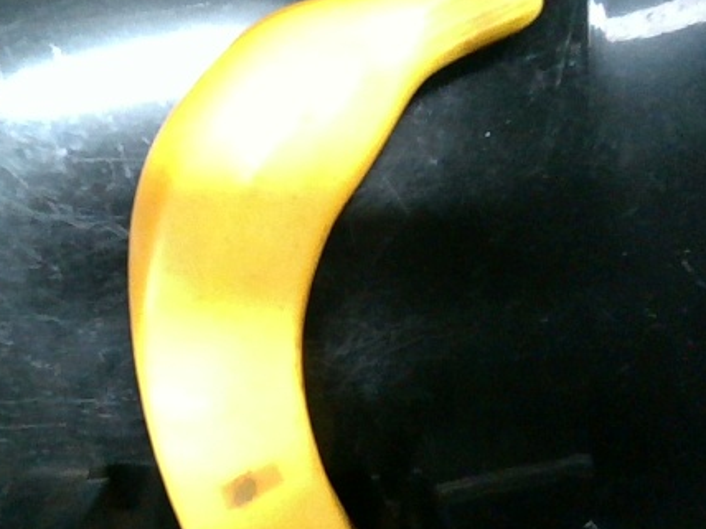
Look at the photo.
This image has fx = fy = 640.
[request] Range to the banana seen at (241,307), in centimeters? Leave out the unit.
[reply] 11.7
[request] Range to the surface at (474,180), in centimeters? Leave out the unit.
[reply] 15.2
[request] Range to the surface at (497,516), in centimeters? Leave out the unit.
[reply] 16.9
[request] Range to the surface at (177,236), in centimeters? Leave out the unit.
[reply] 11.3
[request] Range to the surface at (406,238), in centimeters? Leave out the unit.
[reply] 15.3
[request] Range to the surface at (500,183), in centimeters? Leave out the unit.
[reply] 15.3
